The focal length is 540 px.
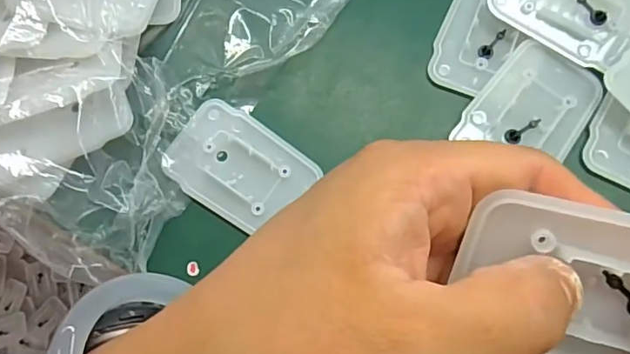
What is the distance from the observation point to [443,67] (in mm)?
253

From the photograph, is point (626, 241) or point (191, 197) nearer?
point (626, 241)

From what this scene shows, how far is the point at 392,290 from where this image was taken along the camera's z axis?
4.56 inches

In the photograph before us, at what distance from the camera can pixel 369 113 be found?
25.2cm

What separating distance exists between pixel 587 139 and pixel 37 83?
0.800 ft

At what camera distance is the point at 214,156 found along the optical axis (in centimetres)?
24.5

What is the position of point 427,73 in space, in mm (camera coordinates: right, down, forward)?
(52, -49, 253)

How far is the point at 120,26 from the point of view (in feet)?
0.746

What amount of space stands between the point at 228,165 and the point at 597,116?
0.538 feet

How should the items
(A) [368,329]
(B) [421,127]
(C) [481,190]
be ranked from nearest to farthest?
(A) [368,329] → (C) [481,190] → (B) [421,127]

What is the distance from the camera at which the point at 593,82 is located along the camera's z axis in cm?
24.5

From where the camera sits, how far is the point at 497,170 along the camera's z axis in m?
0.138

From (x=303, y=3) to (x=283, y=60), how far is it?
0.107 feet

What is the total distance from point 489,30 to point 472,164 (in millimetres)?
143

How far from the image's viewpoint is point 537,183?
14.2cm

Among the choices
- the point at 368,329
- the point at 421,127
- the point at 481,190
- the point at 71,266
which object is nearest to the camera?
the point at 368,329

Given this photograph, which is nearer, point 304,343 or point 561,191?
point 304,343

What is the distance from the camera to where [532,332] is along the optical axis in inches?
4.69

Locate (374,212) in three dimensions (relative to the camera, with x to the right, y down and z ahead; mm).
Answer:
(13, 8, 124)

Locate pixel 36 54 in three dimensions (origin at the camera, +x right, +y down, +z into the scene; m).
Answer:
(-0.122, -0.053, 0.222)

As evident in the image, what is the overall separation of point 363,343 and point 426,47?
0.178 meters

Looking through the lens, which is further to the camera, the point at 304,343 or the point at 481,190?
the point at 481,190

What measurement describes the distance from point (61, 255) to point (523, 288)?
0.608 ft
